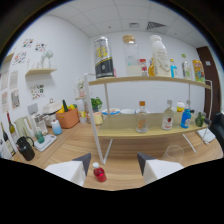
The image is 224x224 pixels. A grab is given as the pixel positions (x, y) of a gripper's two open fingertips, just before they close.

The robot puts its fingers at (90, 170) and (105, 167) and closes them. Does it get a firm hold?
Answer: Yes

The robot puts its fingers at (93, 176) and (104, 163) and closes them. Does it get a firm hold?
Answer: Yes

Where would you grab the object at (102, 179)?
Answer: [[88, 172], [108, 169]]

